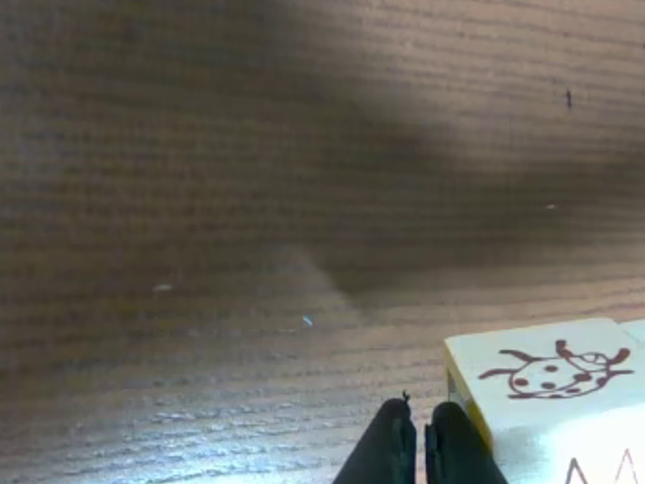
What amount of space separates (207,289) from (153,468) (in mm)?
37

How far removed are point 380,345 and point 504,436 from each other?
0.070m

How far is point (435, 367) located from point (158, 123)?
0.280 feet

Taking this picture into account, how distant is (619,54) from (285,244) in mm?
117

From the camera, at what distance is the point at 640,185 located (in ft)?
0.560

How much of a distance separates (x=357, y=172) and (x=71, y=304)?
0.065m

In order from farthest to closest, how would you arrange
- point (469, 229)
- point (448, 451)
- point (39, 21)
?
point (469, 229) > point (39, 21) > point (448, 451)

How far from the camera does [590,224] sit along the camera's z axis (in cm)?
16.5

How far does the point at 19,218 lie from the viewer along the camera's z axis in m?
0.124

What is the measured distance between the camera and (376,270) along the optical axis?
0.145m

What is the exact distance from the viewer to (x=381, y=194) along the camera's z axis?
146mm

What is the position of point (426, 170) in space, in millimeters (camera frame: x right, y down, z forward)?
(26, -18, 149)

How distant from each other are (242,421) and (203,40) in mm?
82

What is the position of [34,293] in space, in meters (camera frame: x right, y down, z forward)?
(-0.054, 0.009, 0.125)

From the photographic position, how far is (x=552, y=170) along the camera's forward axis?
0.161 meters

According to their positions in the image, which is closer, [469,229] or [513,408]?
[513,408]

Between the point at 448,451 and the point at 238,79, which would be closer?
the point at 448,451

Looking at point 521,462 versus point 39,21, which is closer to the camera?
point 521,462

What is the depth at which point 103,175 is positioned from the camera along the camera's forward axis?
0.128m

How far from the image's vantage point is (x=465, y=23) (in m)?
0.152

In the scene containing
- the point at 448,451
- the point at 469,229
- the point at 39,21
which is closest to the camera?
the point at 448,451

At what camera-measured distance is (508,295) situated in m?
0.157

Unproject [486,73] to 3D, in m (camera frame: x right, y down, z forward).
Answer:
(0.043, -0.045, 0.154)
